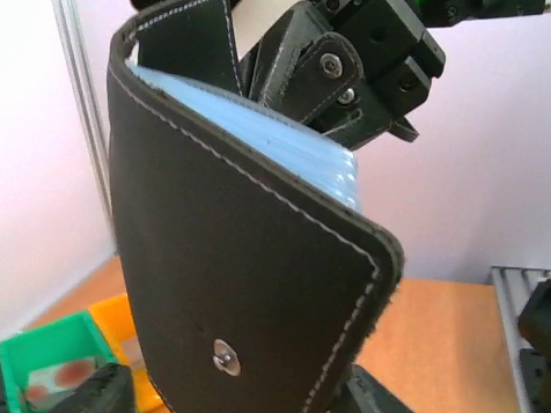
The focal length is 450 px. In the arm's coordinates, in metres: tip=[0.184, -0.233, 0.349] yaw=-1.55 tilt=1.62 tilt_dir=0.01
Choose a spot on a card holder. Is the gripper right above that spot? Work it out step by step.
Card holder: at (262, 281)
Going straight down, the gripper lands at: (232, 389)
Error right in the picture ≈ 0.010 m
Error up in the picture ≈ -0.002 m
Picture right, in the arm's axes = (cos(yaw), sin(yaw)) = (cos(-1.55), sin(-1.55)) = (0.021, -1.000)
Picture up, in the arm's axes = (-sin(yaw), cos(yaw)) = (1.000, 0.021)
Move = error right × picture right + error up × picture up = 0.010 × (0.021, -1.000) + (-0.002) × (1.000, 0.021) = (-0.002, -0.010) m
Target = tip + move = (0.184, -0.233) + (-0.002, -0.010) = (0.182, -0.243) m
Distance to move = √((-0.002)² + (-0.010)²) = 0.010 m
Lined up (within 0.02 m)? 0.010 < 0.02, so yes
